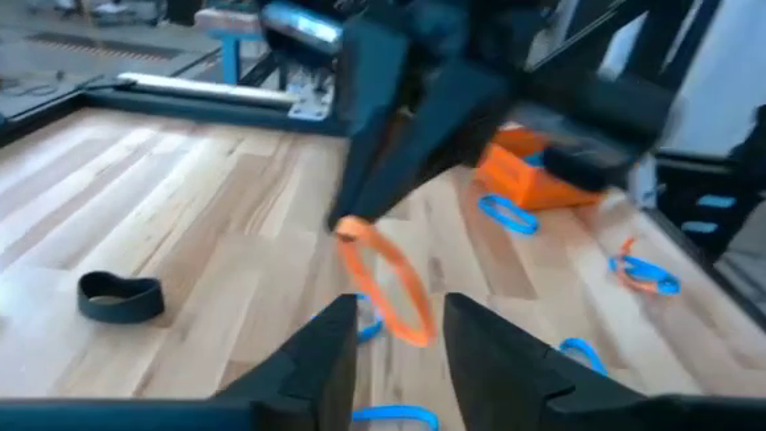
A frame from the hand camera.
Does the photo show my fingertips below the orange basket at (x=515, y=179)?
yes
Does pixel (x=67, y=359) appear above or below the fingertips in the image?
below
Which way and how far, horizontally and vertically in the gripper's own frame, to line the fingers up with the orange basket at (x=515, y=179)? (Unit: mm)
147 mm to the right; 39 mm down
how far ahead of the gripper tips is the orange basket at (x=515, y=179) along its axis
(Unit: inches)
14.0 in
